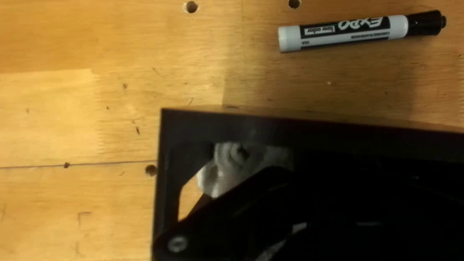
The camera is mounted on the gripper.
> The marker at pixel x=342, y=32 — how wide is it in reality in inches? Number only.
0.6
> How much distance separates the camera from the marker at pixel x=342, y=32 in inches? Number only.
8.5
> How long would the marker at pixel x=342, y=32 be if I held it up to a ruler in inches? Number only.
4.7
